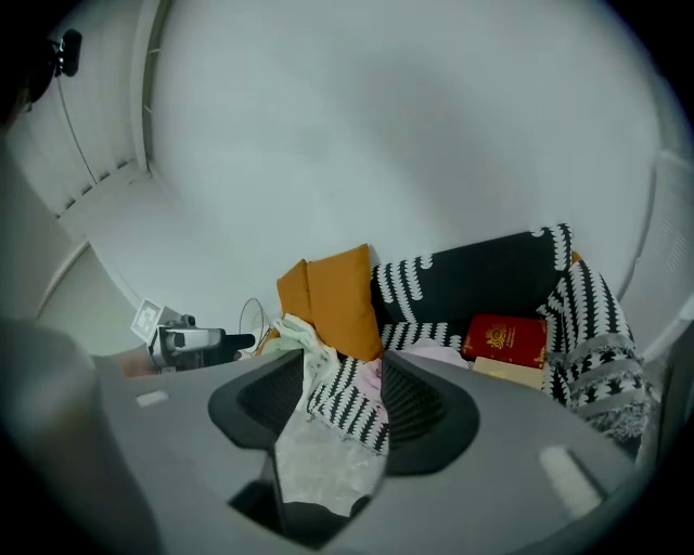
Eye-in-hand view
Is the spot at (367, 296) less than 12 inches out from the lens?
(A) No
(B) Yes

(A) No

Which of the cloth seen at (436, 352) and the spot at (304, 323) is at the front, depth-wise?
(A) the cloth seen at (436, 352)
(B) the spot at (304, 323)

(A) the cloth seen at (436, 352)

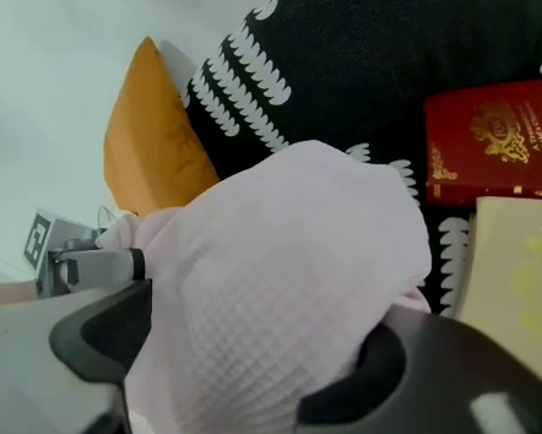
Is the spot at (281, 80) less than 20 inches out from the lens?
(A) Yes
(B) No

(A) Yes

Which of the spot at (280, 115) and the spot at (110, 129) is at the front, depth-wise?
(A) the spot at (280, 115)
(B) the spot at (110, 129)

(A) the spot at (280, 115)

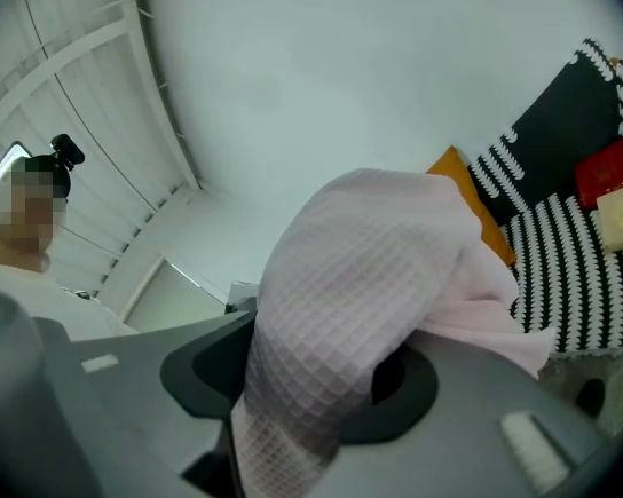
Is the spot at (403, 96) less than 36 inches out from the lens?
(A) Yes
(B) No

(A) Yes

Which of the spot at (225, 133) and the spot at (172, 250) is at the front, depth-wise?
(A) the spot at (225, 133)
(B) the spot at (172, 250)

(A) the spot at (225, 133)

